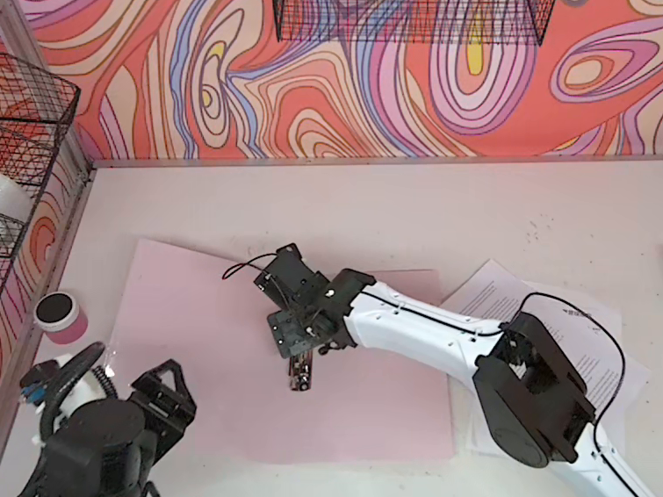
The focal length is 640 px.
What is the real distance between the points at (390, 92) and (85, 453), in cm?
84.4
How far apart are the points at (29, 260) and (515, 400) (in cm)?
87.2
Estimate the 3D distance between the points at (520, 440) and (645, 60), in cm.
79.5
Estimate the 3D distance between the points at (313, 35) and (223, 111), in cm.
23.3
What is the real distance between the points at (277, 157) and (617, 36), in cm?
65.4
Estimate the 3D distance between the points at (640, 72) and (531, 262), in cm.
39.9
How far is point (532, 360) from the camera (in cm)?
65.7
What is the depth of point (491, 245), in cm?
111.5
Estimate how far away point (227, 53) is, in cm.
110.2
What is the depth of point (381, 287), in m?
0.73
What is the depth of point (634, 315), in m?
1.02
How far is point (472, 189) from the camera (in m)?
1.25
